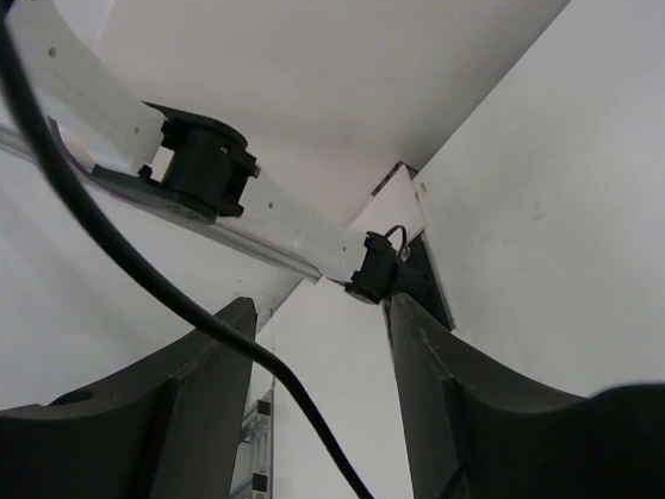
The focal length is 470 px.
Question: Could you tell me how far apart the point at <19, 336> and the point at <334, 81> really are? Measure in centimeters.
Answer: Around 97.2 centimeters

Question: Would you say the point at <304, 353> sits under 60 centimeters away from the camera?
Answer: No

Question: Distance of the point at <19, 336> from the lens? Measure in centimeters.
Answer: Around 114.2 centimeters

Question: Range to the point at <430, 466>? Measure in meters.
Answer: Around 0.085 meters

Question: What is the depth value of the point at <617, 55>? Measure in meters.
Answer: Around 0.542 meters

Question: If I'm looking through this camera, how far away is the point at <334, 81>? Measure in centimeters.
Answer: Around 79.4 centimeters

